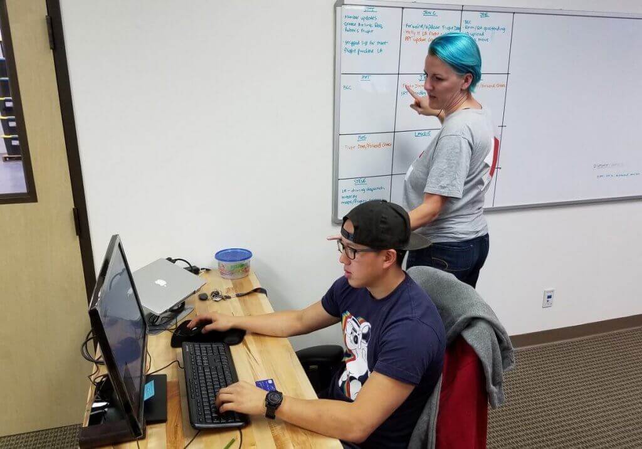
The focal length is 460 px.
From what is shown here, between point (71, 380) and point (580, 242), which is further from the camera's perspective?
point (580, 242)

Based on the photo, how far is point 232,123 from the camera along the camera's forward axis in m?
2.07

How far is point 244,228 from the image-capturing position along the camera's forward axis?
7.27 feet

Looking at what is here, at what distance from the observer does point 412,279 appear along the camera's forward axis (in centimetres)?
131

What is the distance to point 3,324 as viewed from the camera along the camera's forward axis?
79.2 inches

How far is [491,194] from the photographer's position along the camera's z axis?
8.36 feet

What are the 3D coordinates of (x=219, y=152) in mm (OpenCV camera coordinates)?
(-455, -326, 2086)

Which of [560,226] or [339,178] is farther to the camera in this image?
[560,226]

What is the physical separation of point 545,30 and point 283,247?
175cm

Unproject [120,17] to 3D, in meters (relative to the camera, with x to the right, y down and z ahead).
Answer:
(-0.79, -0.82, 1.83)

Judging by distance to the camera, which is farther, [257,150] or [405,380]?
[257,150]

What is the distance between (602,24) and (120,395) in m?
2.84

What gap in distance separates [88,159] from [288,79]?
3.03 feet

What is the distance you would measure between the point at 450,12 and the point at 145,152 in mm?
1555

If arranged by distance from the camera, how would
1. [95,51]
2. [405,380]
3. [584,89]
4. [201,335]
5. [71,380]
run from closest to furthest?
[405,380] < [201,335] < [95,51] < [71,380] < [584,89]

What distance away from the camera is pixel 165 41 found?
1.91m

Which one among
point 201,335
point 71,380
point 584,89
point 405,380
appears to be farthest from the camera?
point 584,89

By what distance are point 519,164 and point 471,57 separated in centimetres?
104

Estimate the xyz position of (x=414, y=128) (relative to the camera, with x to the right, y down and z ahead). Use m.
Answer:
(0.47, -0.48, 2.33)

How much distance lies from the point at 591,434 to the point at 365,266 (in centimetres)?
174

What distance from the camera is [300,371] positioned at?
1.37 meters

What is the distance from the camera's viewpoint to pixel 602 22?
2.48 metres

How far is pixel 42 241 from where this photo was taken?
197cm
